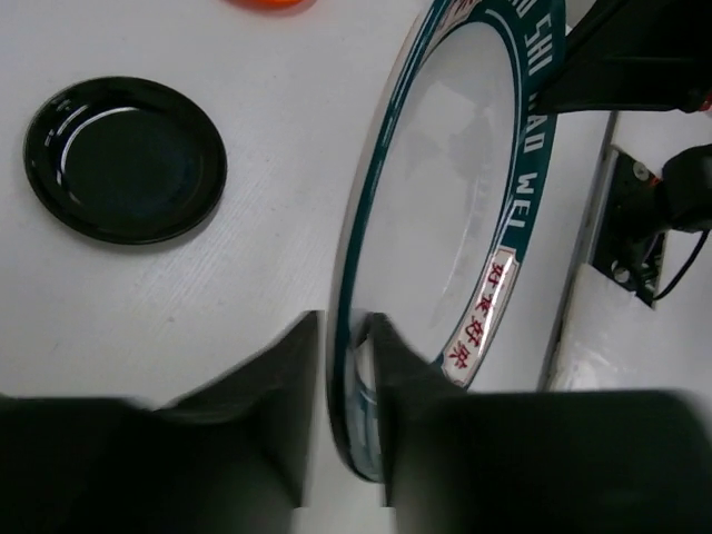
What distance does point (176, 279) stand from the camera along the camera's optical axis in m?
0.364

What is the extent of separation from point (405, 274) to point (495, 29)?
102 millimetres

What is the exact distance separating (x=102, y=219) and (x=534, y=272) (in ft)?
1.457

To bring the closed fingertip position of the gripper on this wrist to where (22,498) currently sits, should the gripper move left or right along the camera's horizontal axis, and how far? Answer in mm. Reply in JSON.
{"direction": "left", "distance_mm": 17}

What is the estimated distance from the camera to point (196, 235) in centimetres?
37.8

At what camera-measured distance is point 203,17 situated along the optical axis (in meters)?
0.428

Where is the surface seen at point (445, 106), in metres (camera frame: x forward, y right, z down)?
(0.176, 0.035, -0.068)

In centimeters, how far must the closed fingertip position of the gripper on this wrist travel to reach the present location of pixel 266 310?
24.9

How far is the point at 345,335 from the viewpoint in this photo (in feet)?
0.387

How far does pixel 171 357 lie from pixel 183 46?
29.3cm

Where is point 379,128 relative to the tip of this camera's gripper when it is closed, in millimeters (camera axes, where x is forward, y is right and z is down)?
(-43, 11, -52)

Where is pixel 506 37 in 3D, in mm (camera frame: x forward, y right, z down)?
(173, 59, -95)

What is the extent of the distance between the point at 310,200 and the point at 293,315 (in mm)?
114

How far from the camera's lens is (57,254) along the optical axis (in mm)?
336

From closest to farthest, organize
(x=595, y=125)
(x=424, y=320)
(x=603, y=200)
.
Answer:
1. (x=424, y=320)
2. (x=603, y=200)
3. (x=595, y=125)

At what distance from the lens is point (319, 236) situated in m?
0.421

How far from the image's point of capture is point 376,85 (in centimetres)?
48.6

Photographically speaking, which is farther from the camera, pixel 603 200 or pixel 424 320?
pixel 603 200

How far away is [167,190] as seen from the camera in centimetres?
37.2

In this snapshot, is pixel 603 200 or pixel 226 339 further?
pixel 603 200

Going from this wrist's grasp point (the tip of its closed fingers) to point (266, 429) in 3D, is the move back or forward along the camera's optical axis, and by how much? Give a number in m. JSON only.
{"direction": "back", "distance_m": 0.074}

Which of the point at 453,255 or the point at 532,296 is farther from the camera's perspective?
the point at 532,296

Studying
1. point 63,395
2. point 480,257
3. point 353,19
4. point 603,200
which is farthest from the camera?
point 603,200

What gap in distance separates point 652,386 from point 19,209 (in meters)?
0.683

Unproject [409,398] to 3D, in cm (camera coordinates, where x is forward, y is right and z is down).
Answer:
(7.5, 0.9, 2.2)

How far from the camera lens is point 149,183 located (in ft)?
1.208

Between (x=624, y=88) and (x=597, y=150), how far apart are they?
1.458 ft
